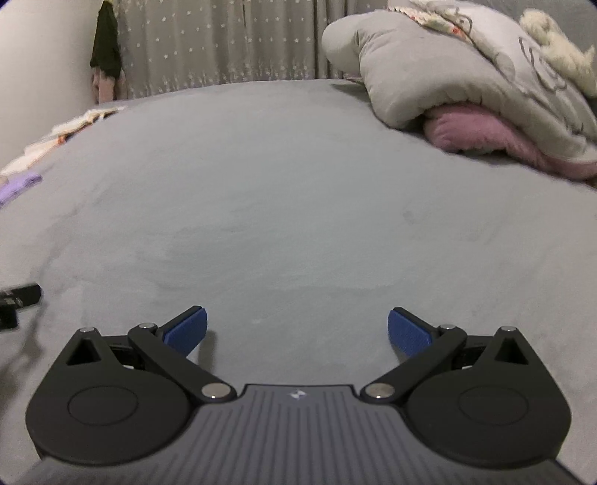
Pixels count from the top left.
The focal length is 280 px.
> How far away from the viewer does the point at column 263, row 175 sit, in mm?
298mm
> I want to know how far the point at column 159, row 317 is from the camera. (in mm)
155mm
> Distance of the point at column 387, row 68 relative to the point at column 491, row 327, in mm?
506mm
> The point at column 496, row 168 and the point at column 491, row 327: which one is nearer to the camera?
the point at column 491, row 327
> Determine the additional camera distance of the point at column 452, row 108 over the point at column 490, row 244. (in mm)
167mm
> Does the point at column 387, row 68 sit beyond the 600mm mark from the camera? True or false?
false
